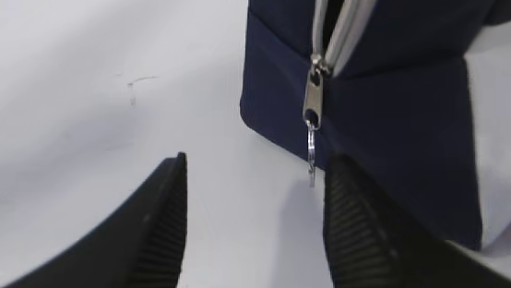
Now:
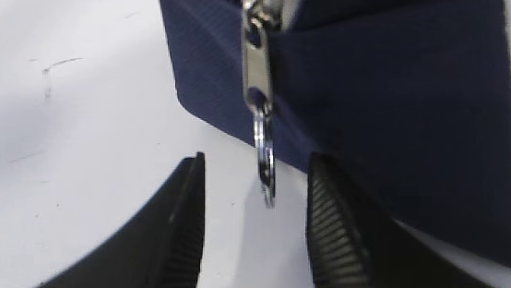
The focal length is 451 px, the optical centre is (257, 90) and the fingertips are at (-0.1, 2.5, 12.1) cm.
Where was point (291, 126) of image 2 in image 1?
[329, 138]
